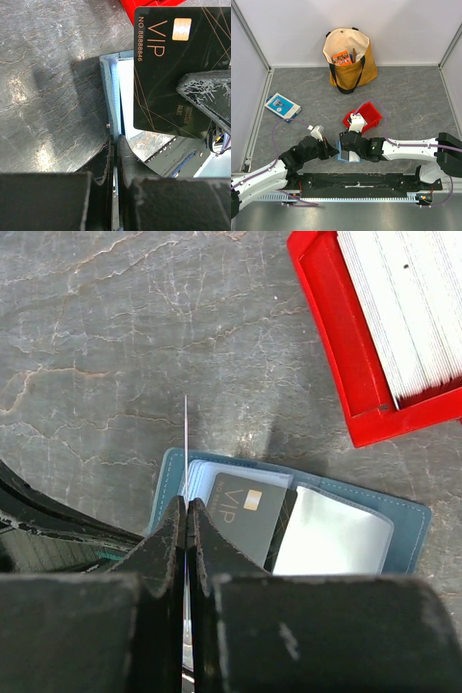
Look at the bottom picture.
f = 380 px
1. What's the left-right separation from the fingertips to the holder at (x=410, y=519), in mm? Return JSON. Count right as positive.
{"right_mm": 123}
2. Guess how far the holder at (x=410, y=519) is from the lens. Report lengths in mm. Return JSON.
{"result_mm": 206}
